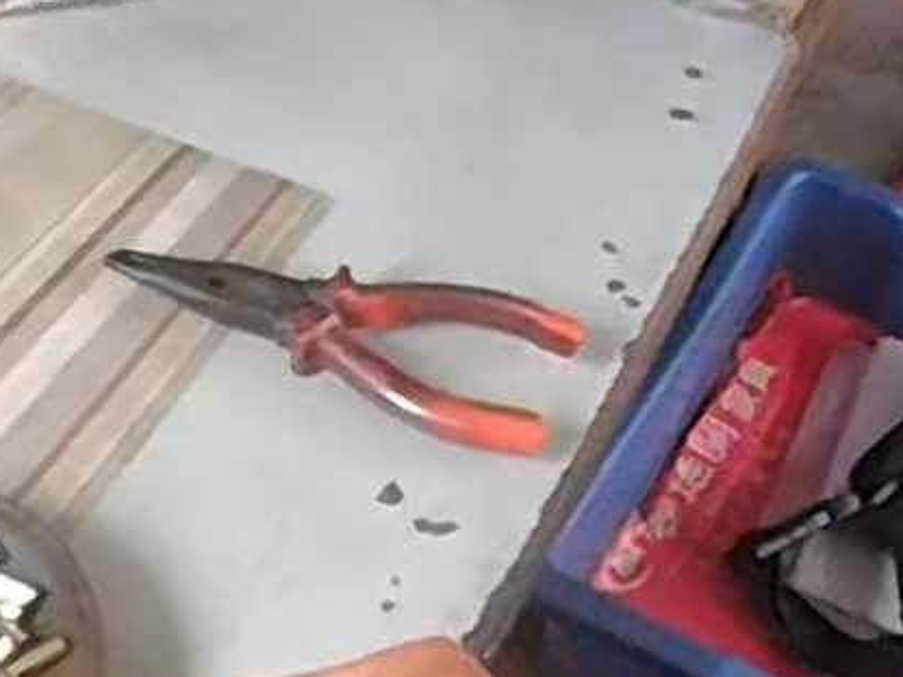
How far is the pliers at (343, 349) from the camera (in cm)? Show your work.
Edge pixels: (107, 256), (582, 343)
Actual size across the view ≈ 14.9 cm
Size in pixels = √((582 − 107)² + (343 − 256)²) = 483 px
Focal length ≈ 1390 px
Distance = focal length × actual size ÷ size in pixels = 1390 × 14.9 ÷ 483 = 42.9 cm
